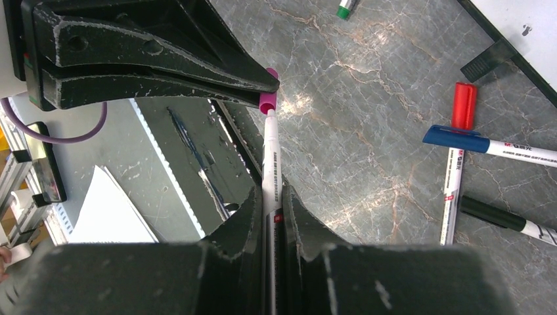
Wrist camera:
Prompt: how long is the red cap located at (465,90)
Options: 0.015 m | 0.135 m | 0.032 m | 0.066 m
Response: 0.032 m

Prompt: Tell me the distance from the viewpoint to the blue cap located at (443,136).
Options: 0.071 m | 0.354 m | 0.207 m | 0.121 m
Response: 0.207 m

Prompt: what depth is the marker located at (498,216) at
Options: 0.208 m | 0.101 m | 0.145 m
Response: 0.208 m

